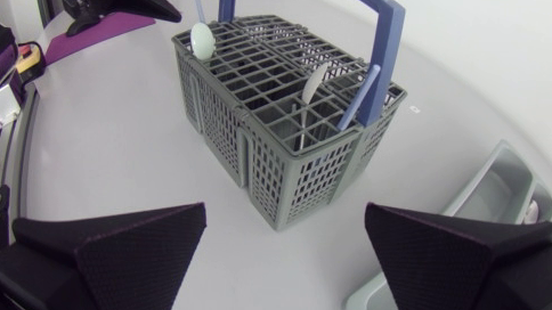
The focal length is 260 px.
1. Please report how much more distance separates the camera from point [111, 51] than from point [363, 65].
231 millimetres
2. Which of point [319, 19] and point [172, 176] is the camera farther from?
Point [319, 19]
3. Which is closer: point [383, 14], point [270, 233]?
Point [383, 14]
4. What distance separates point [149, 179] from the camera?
275 millimetres
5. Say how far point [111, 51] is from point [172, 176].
412 millimetres
